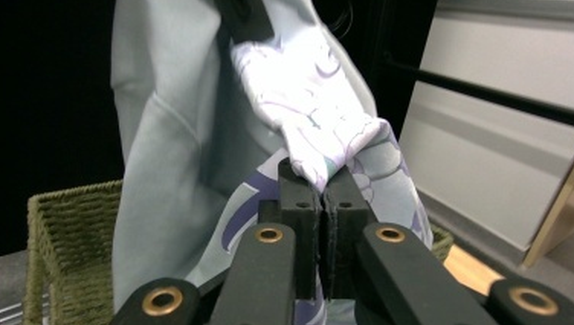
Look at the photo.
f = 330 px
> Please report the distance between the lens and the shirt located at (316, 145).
102 millimeters
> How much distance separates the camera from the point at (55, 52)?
722 millimeters
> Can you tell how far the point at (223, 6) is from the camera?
160 millimeters
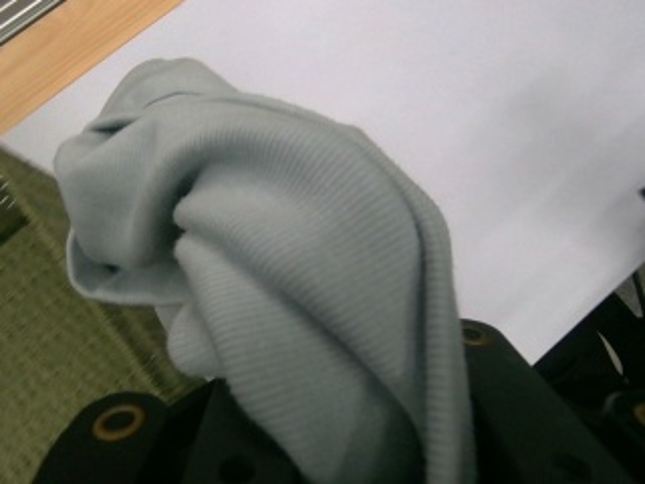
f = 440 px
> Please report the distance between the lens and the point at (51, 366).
374 millimeters
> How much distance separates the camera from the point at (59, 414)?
369 millimeters
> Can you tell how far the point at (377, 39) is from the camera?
449 millimeters
